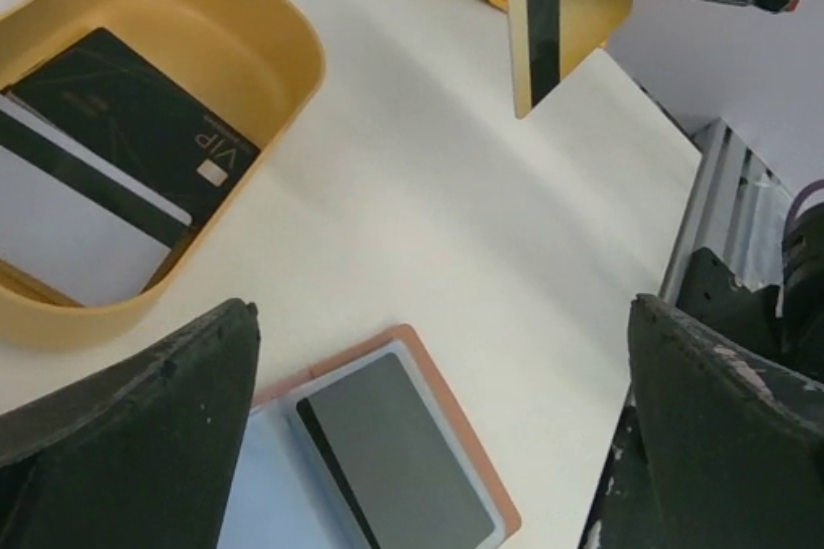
I need the length of the black card near (102, 94). Answer in a sentence. -> The actual length of the black card near (102, 94) is close to 85 millimetres.
